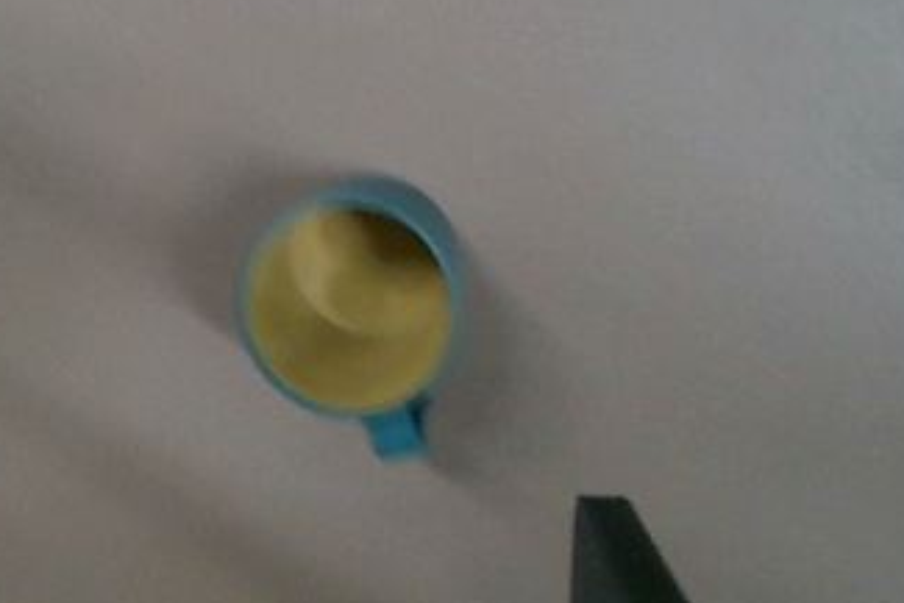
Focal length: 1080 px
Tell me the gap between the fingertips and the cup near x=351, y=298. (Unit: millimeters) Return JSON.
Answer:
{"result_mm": 302}
